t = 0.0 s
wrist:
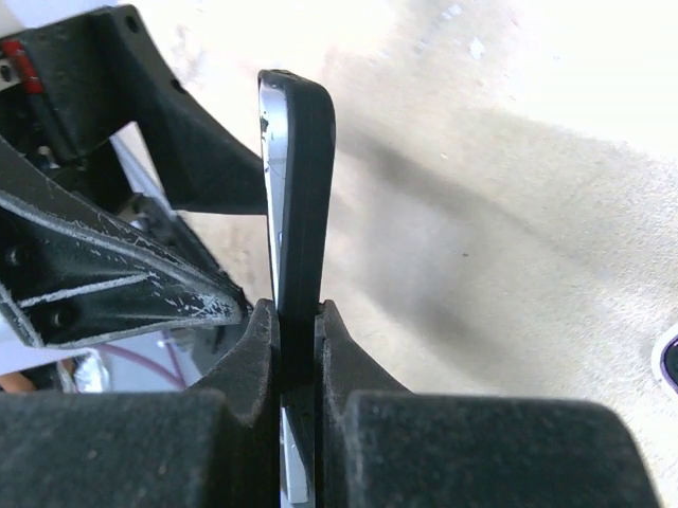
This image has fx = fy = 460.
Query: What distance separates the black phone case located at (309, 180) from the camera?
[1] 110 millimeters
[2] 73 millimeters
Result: 1
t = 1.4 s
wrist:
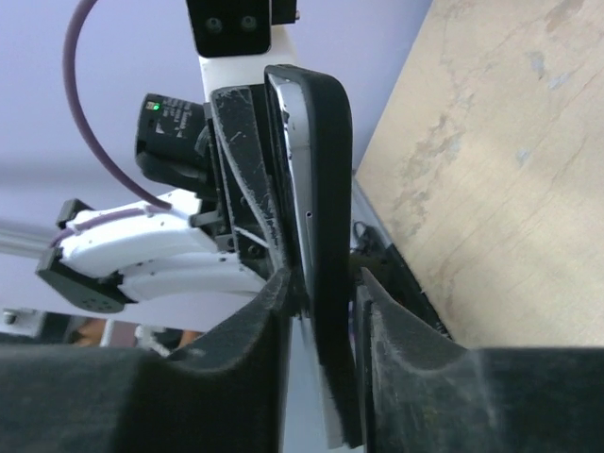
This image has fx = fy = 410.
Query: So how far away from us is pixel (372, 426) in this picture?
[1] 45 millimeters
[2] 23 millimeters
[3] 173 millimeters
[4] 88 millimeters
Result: 4
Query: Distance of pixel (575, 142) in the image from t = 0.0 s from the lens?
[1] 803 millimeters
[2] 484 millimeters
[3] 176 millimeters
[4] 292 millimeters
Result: 3
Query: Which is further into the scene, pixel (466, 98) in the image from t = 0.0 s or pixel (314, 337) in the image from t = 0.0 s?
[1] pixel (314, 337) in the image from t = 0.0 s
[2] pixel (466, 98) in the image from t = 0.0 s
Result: 2
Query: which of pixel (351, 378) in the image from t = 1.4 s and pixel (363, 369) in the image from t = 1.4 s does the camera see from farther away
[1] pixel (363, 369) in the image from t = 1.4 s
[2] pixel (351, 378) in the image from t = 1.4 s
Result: 2
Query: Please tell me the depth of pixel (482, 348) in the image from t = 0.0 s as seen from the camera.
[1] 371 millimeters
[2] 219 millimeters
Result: 2
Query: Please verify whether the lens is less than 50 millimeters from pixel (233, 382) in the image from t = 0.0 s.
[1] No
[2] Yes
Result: 1
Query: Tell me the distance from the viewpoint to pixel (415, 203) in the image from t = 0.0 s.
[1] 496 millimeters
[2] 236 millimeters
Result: 2
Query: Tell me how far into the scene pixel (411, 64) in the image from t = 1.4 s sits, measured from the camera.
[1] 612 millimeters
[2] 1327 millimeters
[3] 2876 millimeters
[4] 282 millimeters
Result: 1
